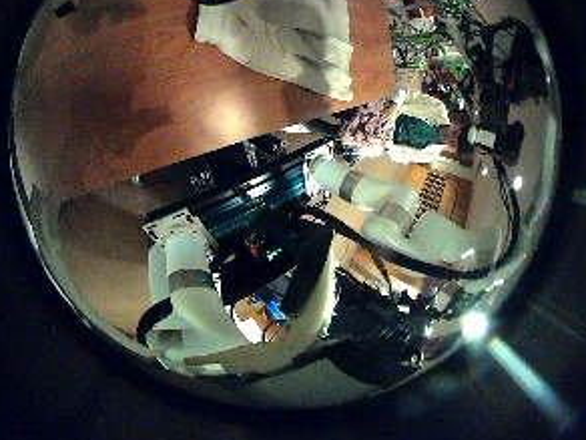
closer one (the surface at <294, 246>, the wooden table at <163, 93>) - The wooden table at <163, 93>
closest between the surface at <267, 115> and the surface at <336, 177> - The surface at <267, 115>
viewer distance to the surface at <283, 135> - 42.8 in
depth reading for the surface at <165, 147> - 7.0 in
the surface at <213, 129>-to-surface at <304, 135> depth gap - 39.6 in
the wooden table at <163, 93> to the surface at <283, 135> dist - 43.2 in
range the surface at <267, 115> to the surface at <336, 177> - 10.2 in
